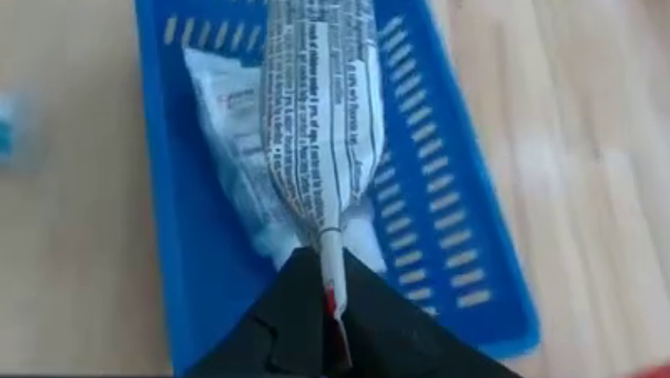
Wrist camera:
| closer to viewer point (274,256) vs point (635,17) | Point (274,256). |
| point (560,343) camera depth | 10 inches. |
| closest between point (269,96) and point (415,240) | Point (269,96). |
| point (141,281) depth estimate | 7 inches. |
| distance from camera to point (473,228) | 8 inches. |
